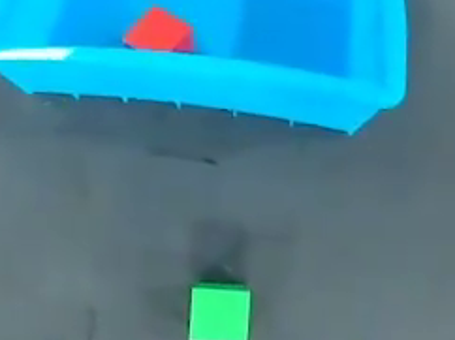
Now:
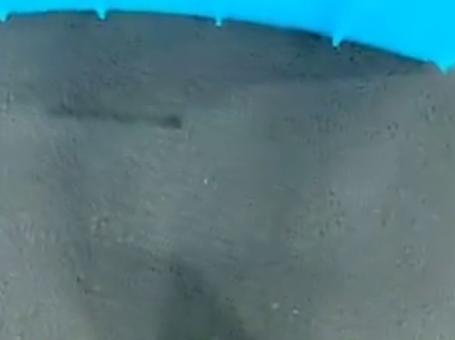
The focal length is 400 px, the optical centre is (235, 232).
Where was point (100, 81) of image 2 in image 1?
[176, 140]
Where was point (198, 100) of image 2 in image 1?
[224, 152]
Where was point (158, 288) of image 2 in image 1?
[201, 242]
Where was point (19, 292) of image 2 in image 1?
[128, 242]
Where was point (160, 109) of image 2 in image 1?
[205, 156]
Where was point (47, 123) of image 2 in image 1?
[148, 158]
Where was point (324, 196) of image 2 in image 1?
[283, 201]
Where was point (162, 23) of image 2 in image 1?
[207, 111]
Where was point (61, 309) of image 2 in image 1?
[150, 251]
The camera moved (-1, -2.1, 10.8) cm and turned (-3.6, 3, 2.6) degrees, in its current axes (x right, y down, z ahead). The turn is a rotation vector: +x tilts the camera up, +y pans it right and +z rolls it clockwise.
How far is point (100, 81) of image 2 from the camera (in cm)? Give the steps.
In image 1: (176, 140)
Lens distortion: too large to triangulate
Depth ~ 9.7 cm
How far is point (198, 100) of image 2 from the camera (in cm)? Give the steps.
In image 1: (224, 152)
Lens distortion: too large to triangulate
Depth ~ 9.9 cm
